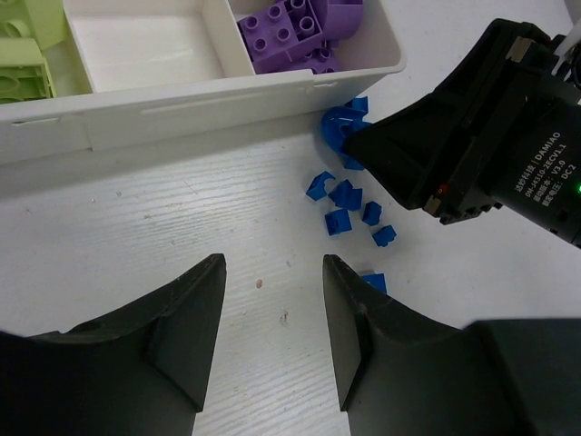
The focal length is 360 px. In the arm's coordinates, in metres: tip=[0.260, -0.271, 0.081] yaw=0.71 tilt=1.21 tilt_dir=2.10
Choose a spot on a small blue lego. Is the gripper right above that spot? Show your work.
Small blue lego: at (315, 191)
Going straight down, the gripper lands at: (229, 281)
Error right in the picture ~ 0.055 m
Error up in the picture ~ 0.064 m
Picture right, in the arm's axes = (cos(yaw), sin(yaw)) = (cos(0.71), sin(0.71)) = (0.758, 0.652)
Picture up, in the arm's axes = (-sin(yaw), cos(yaw)) = (-0.652, 0.758)
Move = error right * picture right + error up * picture up = 0.055 * (0.758, 0.652) + 0.064 * (-0.652, 0.758) = (0.000, 0.084) m
Goal = tip + move = (0.260, -0.271) + (0.000, 0.084) = (0.260, -0.187) m
Distance to move = sqrt(0.000**2 + 0.084**2) = 0.084 m
Lined up (within 0.02 m)? 0.084 >= 0.02, so no
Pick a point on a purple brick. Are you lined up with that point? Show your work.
Purple brick: at (283, 32)
Going straight down, the gripper lands at: (229, 281)
Error right in the picture ~ 0.016 m
Error up in the picture ~ 0.155 m
Picture right, in the arm's axes = (cos(yaw), sin(yaw)) = (cos(0.71), sin(0.71)) = (0.758, 0.652)
Picture up, in the arm's axes = (-sin(yaw), cos(yaw)) = (-0.652, 0.758)
Move = error right * picture right + error up * picture up = 0.016 * (0.758, 0.652) + 0.155 * (-0.652, 0.758) = (-0.089, 0.128) m
Goal = tip + move = (0.260, -0.271) + (-0.089, 0.128) = (0.171, -0.143) m
Distance to move = sqrt((-0.089)**2 + 0.128**2) = 0.156 m
Lined up (within 0.02 m)? 0.156 >= 0.02, so no
